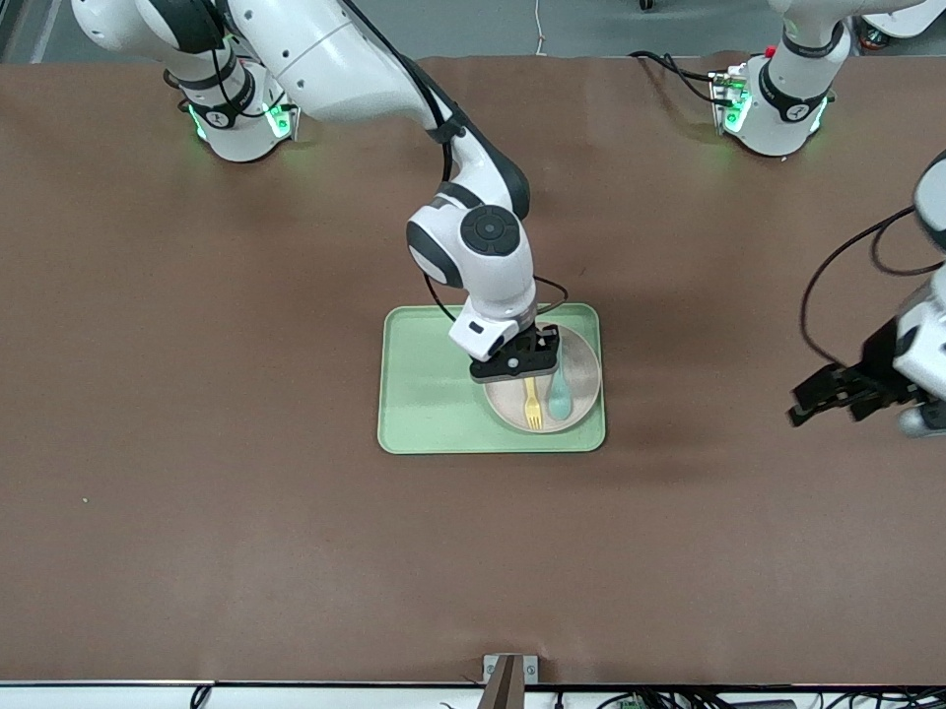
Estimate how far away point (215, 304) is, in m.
1.196
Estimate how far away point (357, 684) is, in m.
0.969
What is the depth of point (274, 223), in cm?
125.9
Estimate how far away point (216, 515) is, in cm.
105.9
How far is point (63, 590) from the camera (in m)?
1.018
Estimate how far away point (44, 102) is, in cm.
135.4
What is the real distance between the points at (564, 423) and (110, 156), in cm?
106.2
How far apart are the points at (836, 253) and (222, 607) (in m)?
1.217
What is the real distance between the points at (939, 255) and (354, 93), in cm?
109.3
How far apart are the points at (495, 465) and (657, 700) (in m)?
0.421
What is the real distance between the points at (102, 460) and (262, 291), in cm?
38.9
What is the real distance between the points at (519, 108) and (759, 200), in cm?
51.0
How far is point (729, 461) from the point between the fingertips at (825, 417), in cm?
32.2
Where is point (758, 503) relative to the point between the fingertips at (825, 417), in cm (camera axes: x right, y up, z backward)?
3.0, -16.7, -27.9
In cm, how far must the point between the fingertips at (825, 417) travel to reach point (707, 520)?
33.6
